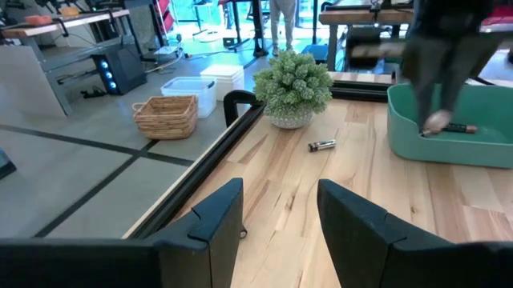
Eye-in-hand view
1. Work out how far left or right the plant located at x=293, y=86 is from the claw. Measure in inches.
1.9 in to the right
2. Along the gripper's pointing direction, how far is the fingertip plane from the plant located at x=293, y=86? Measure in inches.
Approximately 14.2 in
